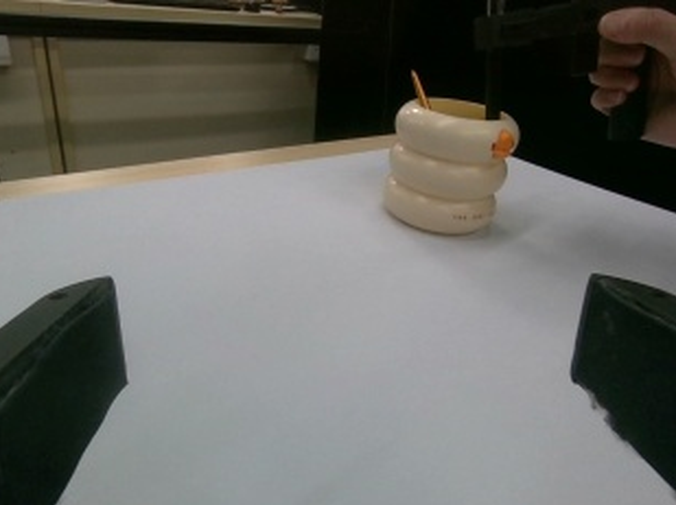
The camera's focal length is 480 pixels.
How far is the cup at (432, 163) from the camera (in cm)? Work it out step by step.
True span: about 9.7 cm
Edge pixels: (389, 156), (506, 176)
Span in pixels = sqrt((506 - 389)^2 + (176 - 156)^2) = 119 px
Depth = focal length * true span / span in pixels = 480 * 9.7 / 119 = 39.1 cm
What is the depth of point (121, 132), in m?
1.491
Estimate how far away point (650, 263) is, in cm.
40.1
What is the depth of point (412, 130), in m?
0.383
